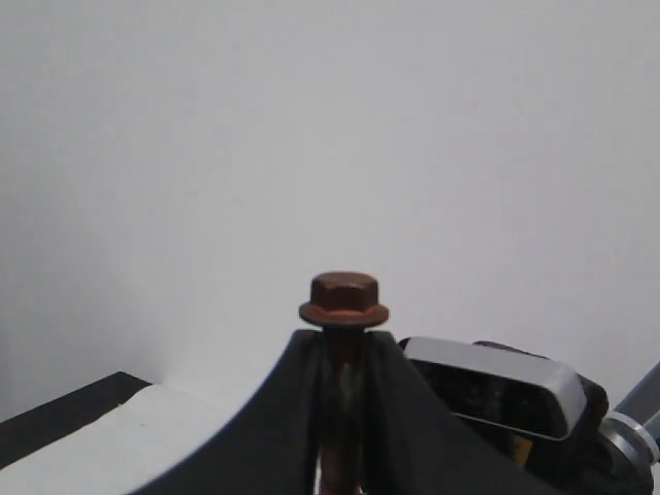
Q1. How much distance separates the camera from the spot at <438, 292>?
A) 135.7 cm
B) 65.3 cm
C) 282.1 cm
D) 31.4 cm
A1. B) 65.3 cm

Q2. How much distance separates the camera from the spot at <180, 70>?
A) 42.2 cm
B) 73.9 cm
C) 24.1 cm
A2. B) 73.9 cm

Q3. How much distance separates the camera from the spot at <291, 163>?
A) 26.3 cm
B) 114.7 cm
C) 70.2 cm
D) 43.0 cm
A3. C) 70.2 cm

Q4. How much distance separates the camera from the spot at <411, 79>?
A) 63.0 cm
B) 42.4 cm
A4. A) 63.0 cm

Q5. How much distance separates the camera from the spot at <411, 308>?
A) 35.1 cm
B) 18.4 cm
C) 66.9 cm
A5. C) 66.9 cm

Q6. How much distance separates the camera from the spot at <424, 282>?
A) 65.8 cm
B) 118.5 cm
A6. A) 65.8 cm

